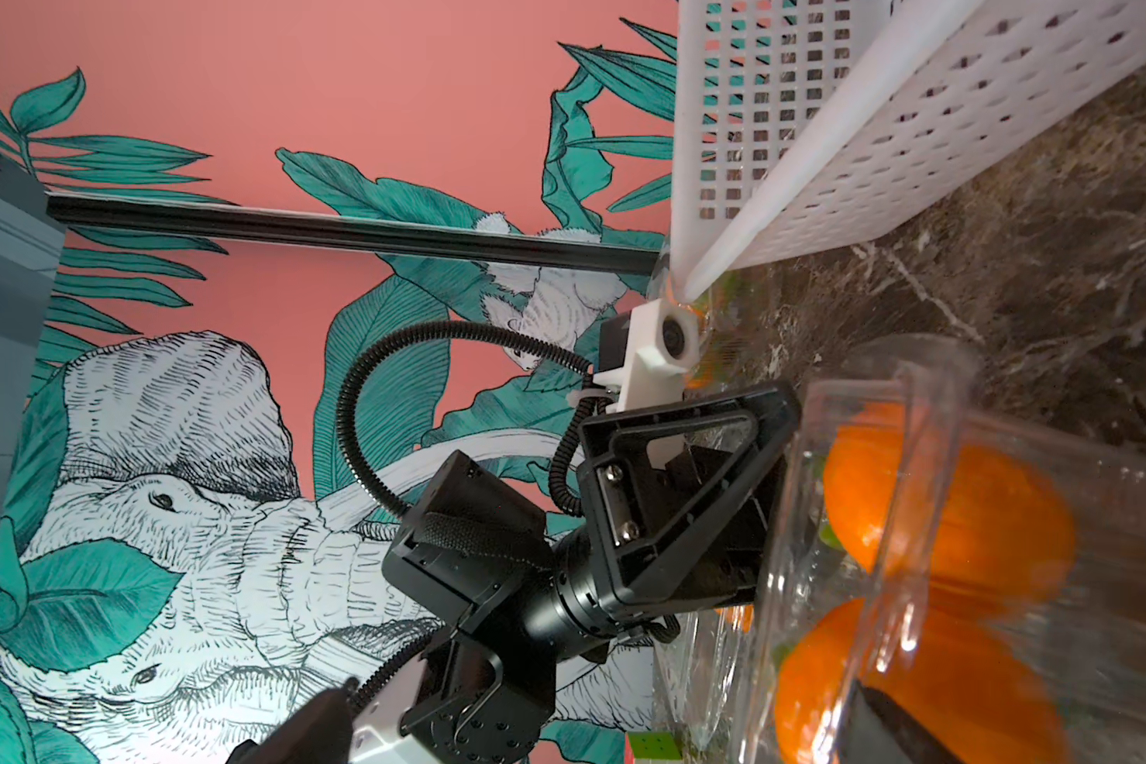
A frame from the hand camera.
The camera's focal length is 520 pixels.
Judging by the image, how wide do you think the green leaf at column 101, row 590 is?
17.5 centimeters.

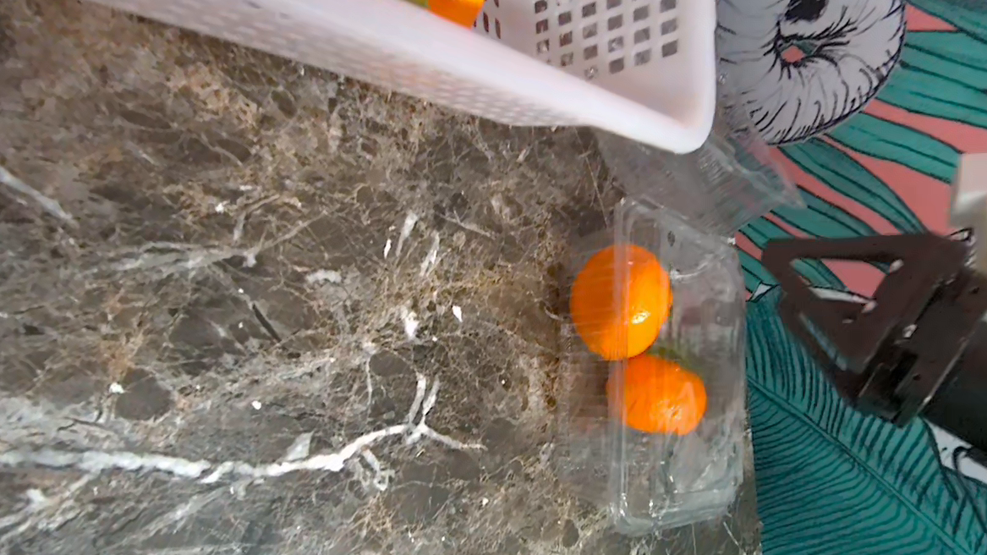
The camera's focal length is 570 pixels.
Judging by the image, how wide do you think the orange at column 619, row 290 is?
5.7 centimeters.

